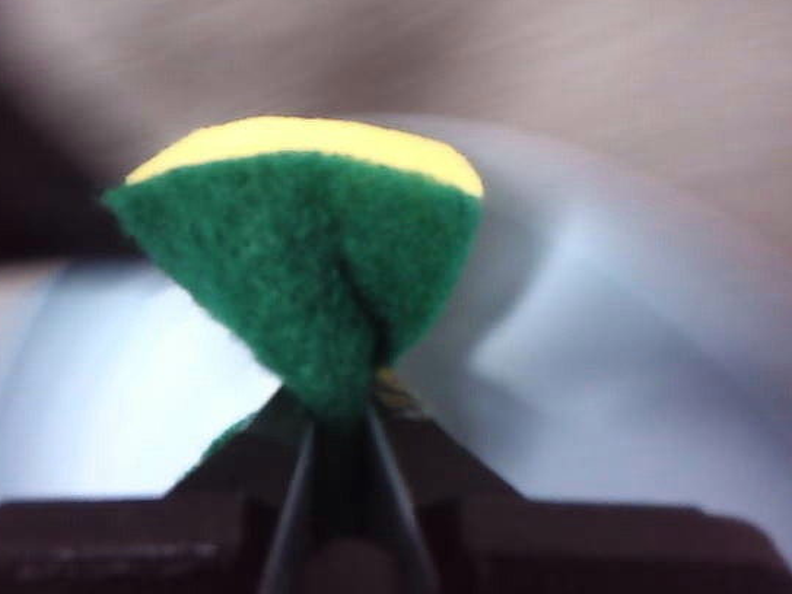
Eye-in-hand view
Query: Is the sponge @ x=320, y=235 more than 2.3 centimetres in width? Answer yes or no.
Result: Yes.
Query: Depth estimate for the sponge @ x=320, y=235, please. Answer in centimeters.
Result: 10.3 centimetres.
